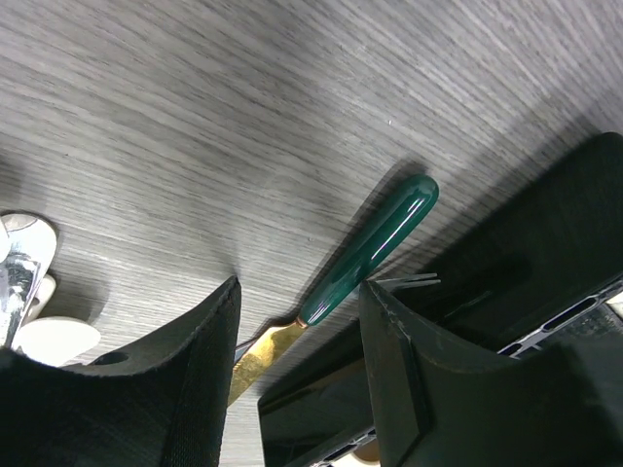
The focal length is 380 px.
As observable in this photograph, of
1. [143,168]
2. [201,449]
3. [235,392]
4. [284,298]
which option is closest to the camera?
[201,449]

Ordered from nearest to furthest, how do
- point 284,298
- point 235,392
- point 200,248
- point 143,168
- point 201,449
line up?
point 201,449, point 143,168, point 200,248, point 284,298, point 235,392

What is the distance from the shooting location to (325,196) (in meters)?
0.13

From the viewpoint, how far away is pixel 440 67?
0.363 ft

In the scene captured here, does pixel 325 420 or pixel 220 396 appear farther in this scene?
pixel 325 420

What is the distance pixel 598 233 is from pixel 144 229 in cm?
14.9

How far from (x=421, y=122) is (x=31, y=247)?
0.419 ft

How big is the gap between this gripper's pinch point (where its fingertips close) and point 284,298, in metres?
0.02

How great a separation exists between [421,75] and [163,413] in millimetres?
106

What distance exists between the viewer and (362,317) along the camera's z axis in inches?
5.28

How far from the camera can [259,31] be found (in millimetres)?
93

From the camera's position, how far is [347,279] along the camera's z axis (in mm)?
156

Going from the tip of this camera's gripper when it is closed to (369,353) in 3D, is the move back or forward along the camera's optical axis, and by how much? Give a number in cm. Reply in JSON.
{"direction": "back", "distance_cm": 2.8}

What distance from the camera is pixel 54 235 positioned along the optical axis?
0.386 feet

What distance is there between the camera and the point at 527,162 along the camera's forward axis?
14.5cm

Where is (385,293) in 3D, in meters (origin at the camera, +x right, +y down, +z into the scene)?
(0.023, 0.018, 0.120)

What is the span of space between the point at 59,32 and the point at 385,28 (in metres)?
0.08

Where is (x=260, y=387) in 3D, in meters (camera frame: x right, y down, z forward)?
(-0.030, 0.088, 0.220)

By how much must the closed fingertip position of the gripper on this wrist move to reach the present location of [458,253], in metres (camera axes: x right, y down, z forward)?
(0.067, -0.011, 0.015)

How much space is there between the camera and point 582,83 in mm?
126

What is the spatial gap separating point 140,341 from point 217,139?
5.8cm

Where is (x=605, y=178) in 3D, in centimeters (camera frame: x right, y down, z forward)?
(10.2, -2.0, 13.2)

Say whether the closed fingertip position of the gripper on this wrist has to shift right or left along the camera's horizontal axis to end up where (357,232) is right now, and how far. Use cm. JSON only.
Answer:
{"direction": "right", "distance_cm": 2.1}

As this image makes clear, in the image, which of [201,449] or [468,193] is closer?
[201,449]

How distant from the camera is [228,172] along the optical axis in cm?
11.9

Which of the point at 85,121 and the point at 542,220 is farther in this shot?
the point at 542,220

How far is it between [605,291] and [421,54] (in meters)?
0.09
